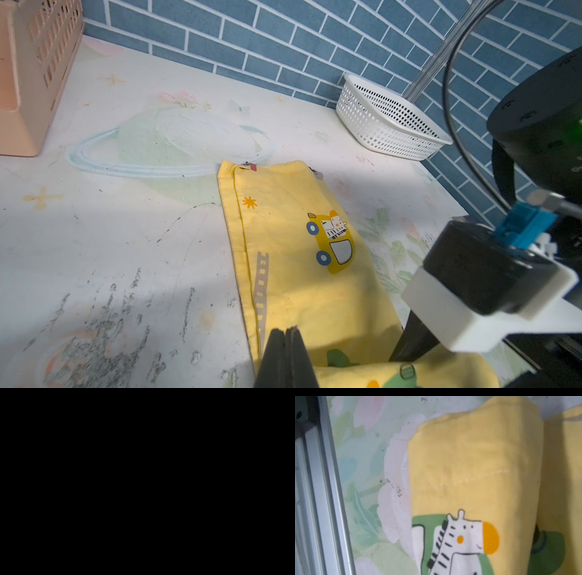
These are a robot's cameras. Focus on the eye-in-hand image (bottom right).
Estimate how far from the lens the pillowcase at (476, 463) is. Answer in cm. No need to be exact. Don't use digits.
Ten centimetres
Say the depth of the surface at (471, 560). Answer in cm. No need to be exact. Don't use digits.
Eight centimetres
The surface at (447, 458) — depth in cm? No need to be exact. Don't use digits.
Eleven centimetres
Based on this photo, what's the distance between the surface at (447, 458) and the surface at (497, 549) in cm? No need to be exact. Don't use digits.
Five centimetres
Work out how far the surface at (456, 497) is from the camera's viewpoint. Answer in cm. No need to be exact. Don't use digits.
Ten centimetres
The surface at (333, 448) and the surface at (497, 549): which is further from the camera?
The surface at (333, 448)
